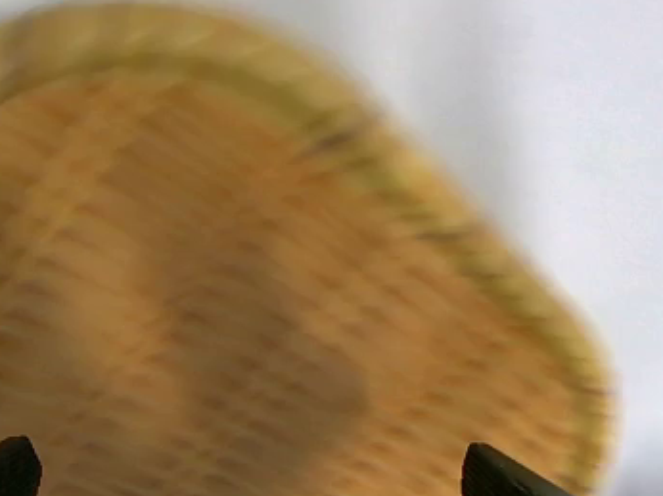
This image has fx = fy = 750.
gripper approach offset of the tan plate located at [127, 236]: 3.6 centimetres.
the tan plate left-right offset from the fingertips: Left by 2.5 centimetres.
